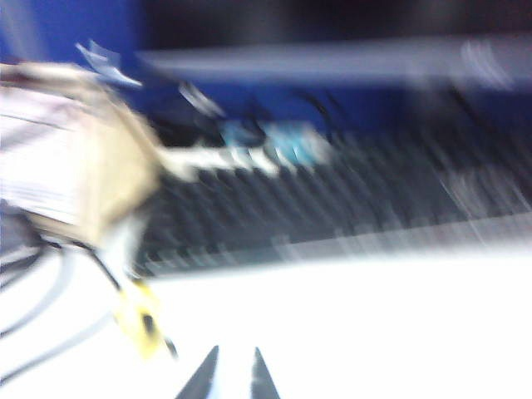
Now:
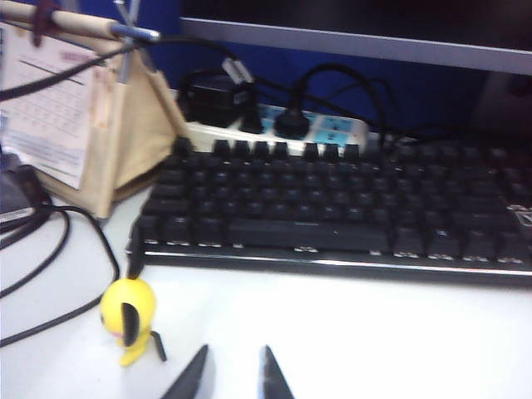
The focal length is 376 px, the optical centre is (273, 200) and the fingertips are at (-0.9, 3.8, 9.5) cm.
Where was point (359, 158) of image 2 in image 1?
[316, 161]
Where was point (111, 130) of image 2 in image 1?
[93, 166]
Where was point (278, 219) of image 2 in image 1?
[260, 228]
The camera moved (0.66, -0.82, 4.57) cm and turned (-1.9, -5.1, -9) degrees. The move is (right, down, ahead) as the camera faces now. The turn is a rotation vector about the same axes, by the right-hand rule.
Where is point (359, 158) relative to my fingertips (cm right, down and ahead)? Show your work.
In image 1: (316, 161)
Lens distortion: small
With the camera's turn undone = (316, 161) rotated by (1.9, 5.1, 9) degrees = (357, 158)
Disparity in x = 357 - 359 = -2 px, too small to triangulate
Estimated depth ≈ 33.8 cm
Right of the camera = (x - centre x) * depth / focal length = (359 - 273) * 33.8 / 376 = 7.7 cm
Down from the camera = (y - centre y) * depth / focal length = (158 - 200) * 33.8 / 376 = -3.8 cm
From the fingertips = (right, down, depth) - fingertips = (7.7, -3.8, 33.8) - (-0.9, 3.8, 9.5) = (8.6, -7.6, 24.3) cm
Is that point where the fingertips would close? no
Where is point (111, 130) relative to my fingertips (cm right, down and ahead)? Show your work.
In image 1: (93, 166)
Lens distortion: small
With the camera's turn undone = (93, 166) rotated by (1.9, 5.1, 9) degrees = (140, 131)
Disparity in x = 140 - 111 = 29 px
Pixels from centre = 140 - 273 = -133 px
Depth = (focal length * move right - pixels from centre * move ahead) / disparity = (376 * 0.66 - (-133) * 4.57) / 29 = (248.16 - (-607.81)) / 29 = 855.97 / 29 = 29.5 cm
Right of the camera ≈ -12.5 cm
Down from the camera ≈ -5.4 cm
From the fingertips = (right, down, depth) - fingertips = (-12.5, -5.4, 29.5) - (-0.9, 3.8, 9.5) = (-11.6, -9.2, 20.0) cm
Is that point where the fingertips would close? no
